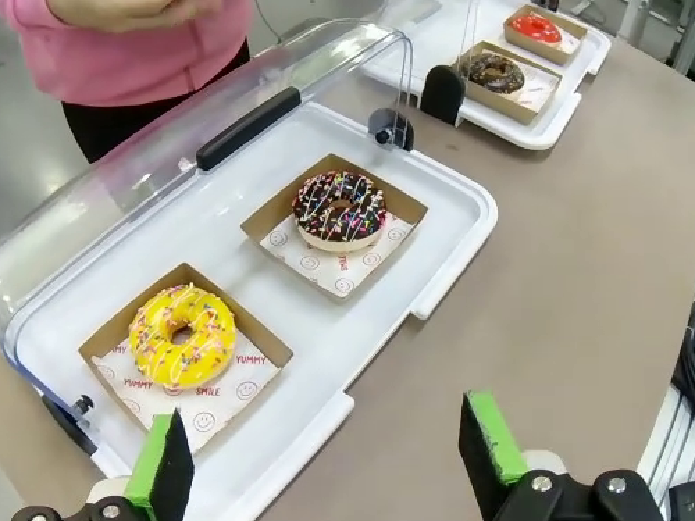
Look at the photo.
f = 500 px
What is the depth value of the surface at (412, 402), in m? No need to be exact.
Roughly 0.42 metres

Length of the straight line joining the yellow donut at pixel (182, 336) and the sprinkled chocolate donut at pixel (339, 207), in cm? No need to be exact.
Roughly 19 centimetres

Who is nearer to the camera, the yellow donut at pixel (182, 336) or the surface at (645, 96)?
The yellow donut at pixel (182, 336)

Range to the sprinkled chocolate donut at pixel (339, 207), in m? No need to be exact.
Roughly 0.49 metres

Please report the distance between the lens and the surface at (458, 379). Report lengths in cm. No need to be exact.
Roughly 44 centimetres

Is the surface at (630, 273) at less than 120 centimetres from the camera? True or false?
True

